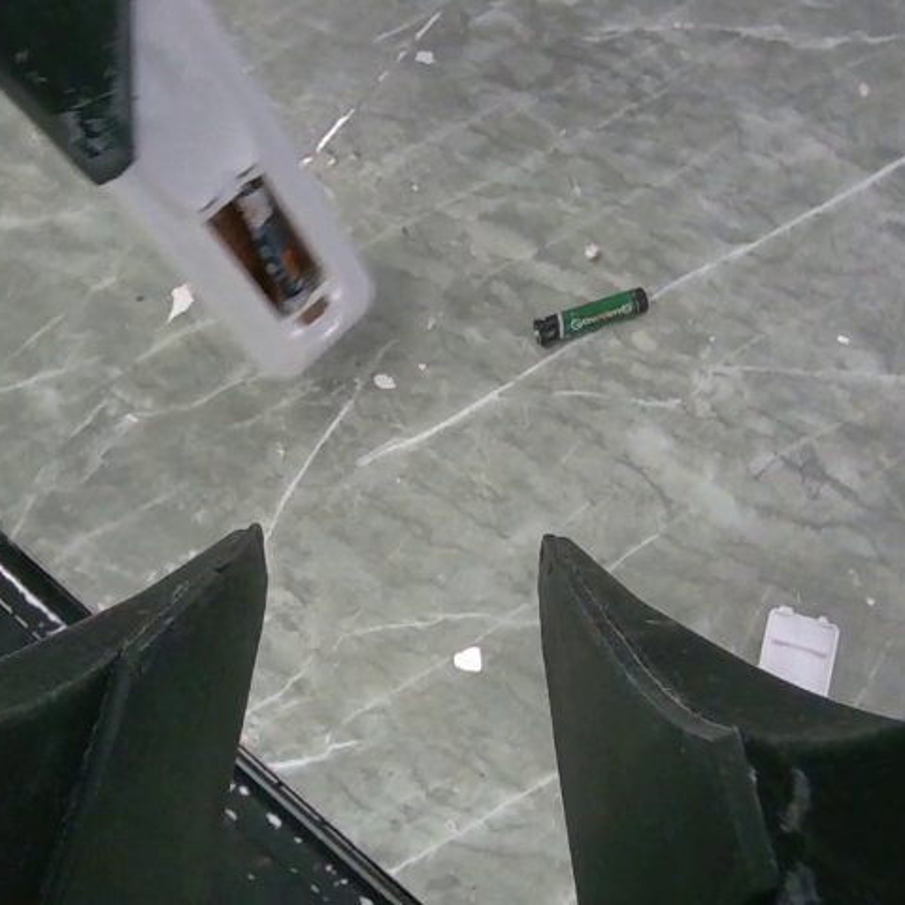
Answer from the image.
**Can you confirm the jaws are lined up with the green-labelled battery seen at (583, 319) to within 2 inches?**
Nope

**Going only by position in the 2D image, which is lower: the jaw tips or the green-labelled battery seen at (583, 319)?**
The jaw tips.

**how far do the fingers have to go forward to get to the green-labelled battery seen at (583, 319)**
Roughly 15 centimetres.

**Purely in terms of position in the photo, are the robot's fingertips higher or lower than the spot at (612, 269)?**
Lower.

